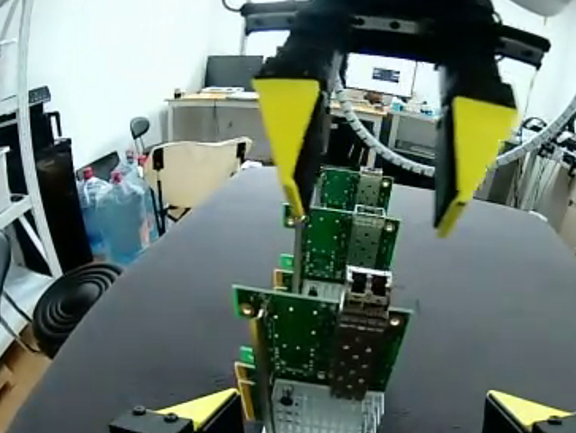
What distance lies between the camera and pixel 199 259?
0.404 meters

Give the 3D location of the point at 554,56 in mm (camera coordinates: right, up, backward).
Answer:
(2176, 1581, -2005)

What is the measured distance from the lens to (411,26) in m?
0.126

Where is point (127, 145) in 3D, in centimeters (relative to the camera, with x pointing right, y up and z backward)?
(-130.0, 60.5, -243.1)

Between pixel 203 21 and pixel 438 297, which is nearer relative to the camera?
pixel 438 297

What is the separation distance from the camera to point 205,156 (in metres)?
1.427

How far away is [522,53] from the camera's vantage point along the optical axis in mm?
113

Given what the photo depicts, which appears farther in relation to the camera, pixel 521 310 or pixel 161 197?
pixel 161 197

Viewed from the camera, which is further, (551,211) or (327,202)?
(551,211)

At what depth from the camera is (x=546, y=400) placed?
0.652 ft

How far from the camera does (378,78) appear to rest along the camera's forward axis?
2.562 metres

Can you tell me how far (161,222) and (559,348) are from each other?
1.602 m

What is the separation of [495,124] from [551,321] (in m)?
0.343

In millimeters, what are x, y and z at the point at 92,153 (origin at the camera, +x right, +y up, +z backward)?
(-1416, 502, -2080)

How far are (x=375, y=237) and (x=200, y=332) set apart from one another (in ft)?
0.653

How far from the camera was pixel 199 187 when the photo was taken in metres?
1.525

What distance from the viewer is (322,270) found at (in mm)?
195

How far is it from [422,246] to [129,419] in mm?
447

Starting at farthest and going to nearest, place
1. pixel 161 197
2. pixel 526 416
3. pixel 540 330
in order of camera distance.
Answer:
pixel 161 197 > pixel 540 330 > pixel 526 416

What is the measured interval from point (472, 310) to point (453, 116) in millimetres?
294

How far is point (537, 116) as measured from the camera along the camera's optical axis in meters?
2.263

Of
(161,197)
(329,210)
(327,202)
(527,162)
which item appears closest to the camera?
(329,210)

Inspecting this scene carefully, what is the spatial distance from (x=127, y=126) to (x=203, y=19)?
135.0 cm
